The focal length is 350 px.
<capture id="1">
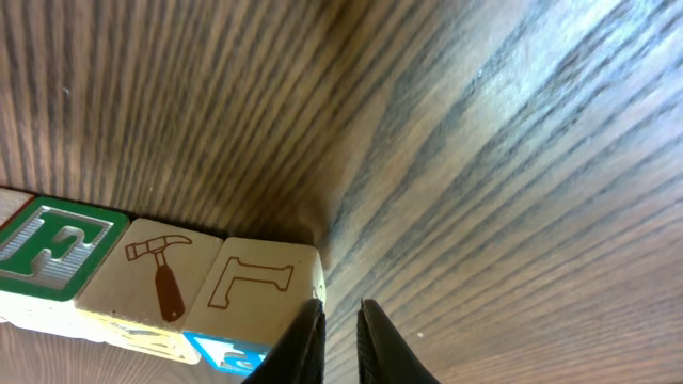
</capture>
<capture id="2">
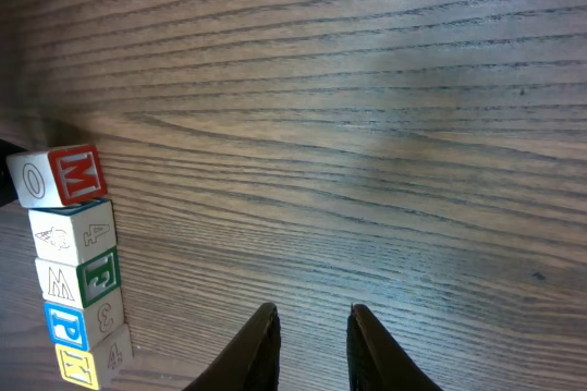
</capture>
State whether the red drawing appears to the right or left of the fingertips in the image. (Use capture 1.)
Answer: left
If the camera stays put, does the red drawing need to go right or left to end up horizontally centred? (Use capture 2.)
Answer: right
